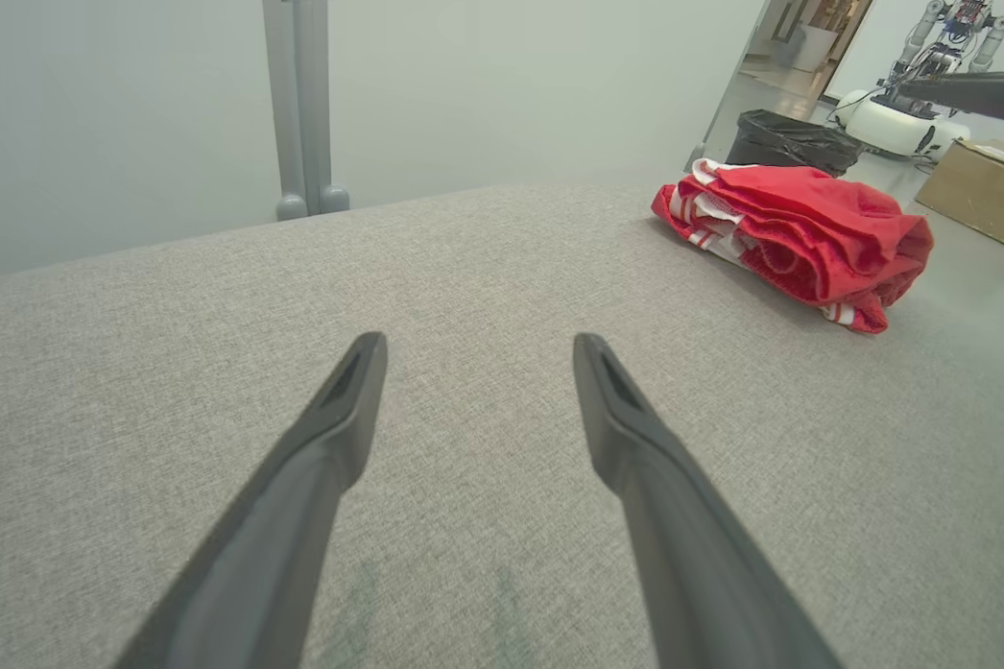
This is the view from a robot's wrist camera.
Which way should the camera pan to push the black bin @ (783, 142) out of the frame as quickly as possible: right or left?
left
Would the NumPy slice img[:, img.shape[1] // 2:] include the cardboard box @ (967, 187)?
yes
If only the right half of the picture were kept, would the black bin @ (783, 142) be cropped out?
no
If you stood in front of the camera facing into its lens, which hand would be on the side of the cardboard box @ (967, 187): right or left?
left
